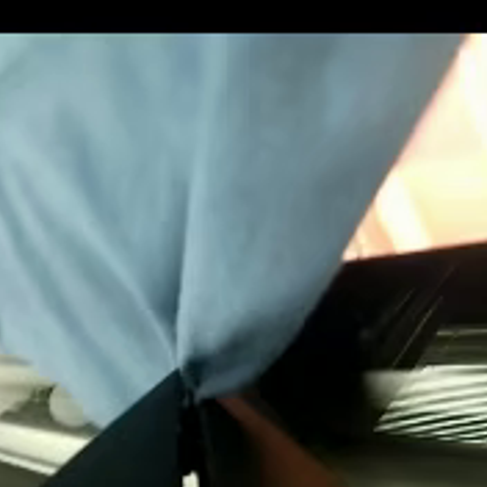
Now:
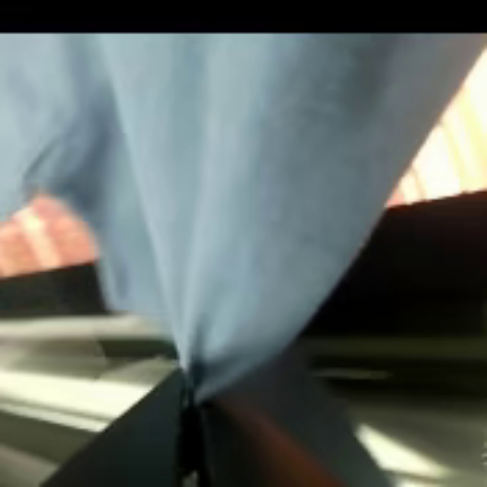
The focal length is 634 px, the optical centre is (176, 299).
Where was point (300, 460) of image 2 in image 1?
on the gripper
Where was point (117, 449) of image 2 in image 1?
on the gripper
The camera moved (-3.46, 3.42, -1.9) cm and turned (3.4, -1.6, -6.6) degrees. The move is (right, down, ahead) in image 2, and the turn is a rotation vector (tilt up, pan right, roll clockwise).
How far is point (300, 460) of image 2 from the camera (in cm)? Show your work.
In image 1: it moves with the camera, so can't triangulate
Estimated depth ~ 13.7 cm
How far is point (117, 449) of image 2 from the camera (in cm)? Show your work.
In image 1: it moves with the camera, so can't triangulate
Estimated depth ~ 13.6 cm
